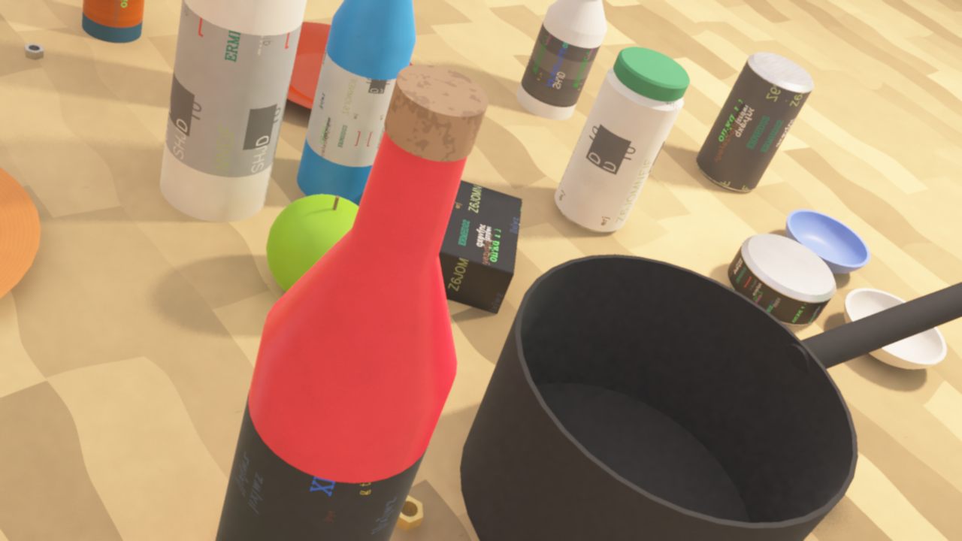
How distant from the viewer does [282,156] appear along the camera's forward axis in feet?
2.568

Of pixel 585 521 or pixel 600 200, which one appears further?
pixel 600 200

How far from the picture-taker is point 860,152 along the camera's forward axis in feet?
3.697

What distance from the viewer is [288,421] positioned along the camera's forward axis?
1.183ft

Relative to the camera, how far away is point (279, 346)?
356 millimetres

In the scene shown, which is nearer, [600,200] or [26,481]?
[26,481]

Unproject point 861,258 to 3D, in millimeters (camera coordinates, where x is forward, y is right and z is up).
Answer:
(901, 348, 11)

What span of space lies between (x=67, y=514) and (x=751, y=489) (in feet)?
1.328

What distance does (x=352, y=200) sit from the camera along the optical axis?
0.752 m

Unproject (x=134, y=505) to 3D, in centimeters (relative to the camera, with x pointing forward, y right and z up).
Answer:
(50.9, -17.9, -12.1)

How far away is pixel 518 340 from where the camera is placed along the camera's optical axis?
1.703 ft

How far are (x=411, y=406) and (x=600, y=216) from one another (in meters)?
0.485

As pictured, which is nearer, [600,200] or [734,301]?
[734,301]

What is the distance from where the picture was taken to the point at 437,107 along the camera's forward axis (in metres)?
0.301

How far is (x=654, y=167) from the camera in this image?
3.122 ft

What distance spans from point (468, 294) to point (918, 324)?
0.298m

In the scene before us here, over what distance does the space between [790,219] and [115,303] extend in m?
0.592
